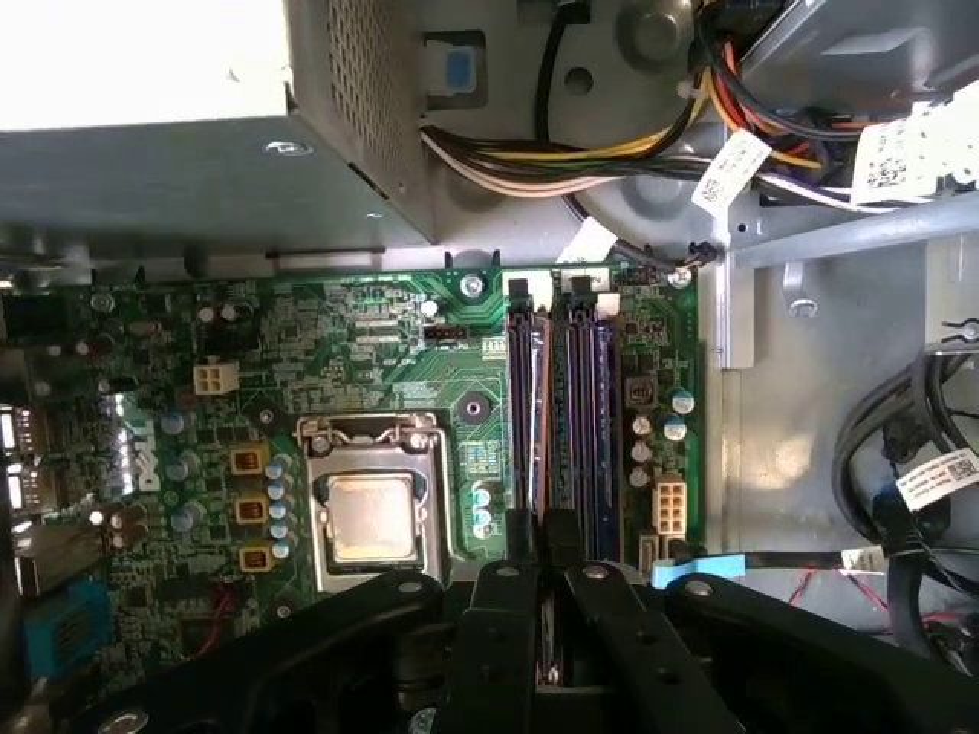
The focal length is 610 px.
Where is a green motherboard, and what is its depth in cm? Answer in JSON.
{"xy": [253, 435], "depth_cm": 21.9}
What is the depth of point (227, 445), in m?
0.220
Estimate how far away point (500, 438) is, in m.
0.218
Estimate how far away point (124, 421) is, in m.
0.220
